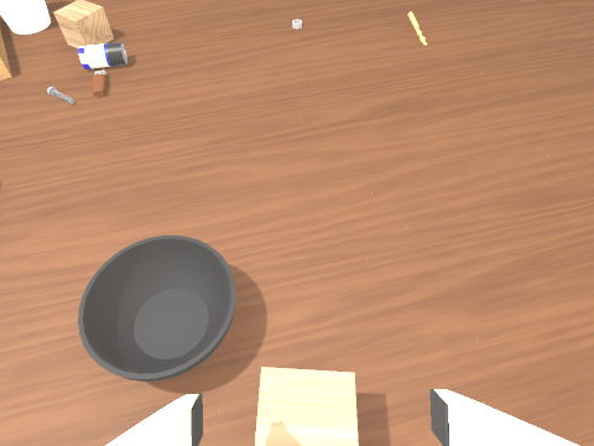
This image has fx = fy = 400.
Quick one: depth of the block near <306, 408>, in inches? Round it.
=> Around 8 in.
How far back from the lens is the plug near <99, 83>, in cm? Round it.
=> That's 45 cm.
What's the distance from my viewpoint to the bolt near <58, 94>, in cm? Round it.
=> Roughly 44 cm from the viewpoint.
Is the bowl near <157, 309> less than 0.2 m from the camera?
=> no
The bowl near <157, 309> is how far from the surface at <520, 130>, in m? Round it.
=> Around 0.39 m, point to point.
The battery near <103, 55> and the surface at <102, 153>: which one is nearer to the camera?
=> The surface at <102, 153> is in front.
